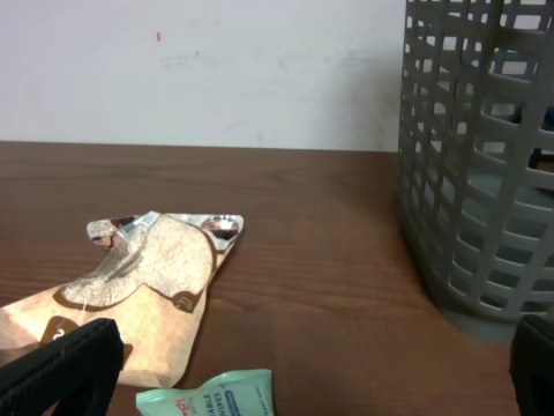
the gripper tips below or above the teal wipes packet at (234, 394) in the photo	above
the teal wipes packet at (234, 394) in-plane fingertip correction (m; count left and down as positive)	(+0.038, +0.128)
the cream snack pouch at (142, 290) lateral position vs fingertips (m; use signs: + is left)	+0.128
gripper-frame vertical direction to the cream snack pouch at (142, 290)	down
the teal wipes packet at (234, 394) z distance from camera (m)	0.226
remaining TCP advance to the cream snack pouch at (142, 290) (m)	0.177
